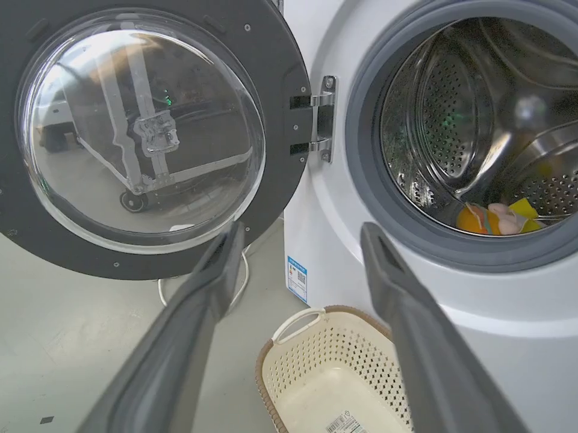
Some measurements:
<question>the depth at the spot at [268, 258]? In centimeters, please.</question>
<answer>Approx. 93.8 centimeters</answer>
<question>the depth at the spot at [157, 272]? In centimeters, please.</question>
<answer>Approx. 48.8 centimeters</answer>
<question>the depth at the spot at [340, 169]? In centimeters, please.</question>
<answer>Approx. 51.5 centimeters</answer>
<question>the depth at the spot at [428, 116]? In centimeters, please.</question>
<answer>Approx. 73.2 centimeters</answer>
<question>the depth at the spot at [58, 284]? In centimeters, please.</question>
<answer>Approx. 85.1 centimeters</answer>
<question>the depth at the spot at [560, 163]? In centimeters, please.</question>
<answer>Approx. 56.4 centimeters</answer>
